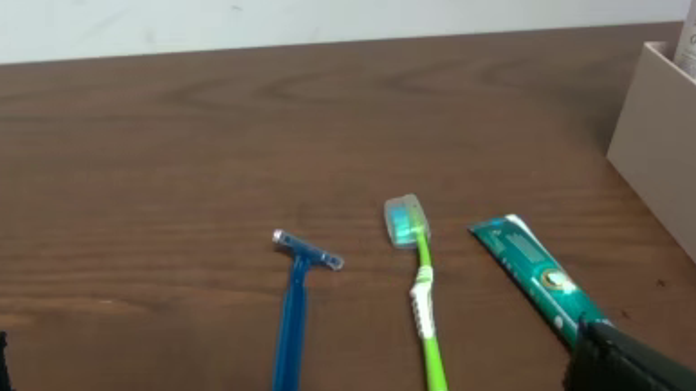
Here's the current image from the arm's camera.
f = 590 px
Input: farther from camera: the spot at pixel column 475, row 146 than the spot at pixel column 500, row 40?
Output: No
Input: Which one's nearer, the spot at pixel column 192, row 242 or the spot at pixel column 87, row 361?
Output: The spot at pixel column 87, row 361
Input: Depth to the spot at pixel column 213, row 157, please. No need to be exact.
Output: Roughly 44 cm
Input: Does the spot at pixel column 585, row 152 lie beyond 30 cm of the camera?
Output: Yes
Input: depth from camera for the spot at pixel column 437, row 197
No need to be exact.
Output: Roughly 41 cm
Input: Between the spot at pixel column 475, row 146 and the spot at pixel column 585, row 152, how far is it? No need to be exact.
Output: Roughly 8 cm
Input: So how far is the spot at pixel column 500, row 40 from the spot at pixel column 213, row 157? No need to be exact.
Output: Roughly 36 cm
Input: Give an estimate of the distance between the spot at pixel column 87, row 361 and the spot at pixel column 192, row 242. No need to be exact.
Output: Roughly 10 cm
